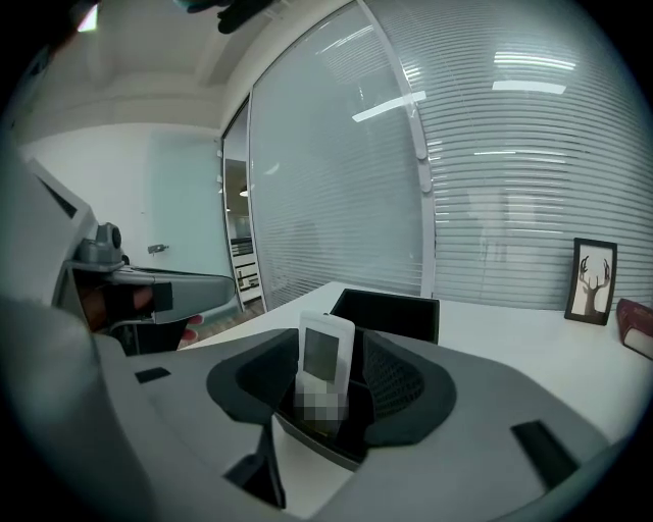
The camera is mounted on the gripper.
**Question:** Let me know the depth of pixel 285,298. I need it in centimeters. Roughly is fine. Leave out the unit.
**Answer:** 97

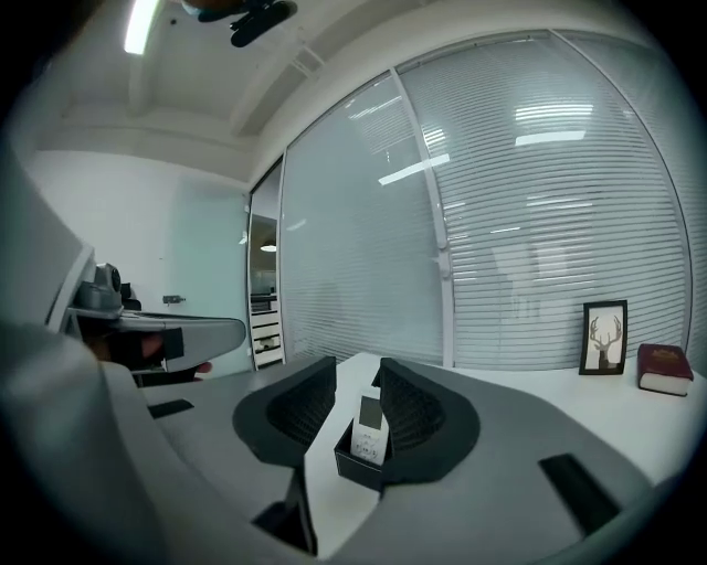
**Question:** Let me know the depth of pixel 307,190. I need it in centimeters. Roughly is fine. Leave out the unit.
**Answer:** 97

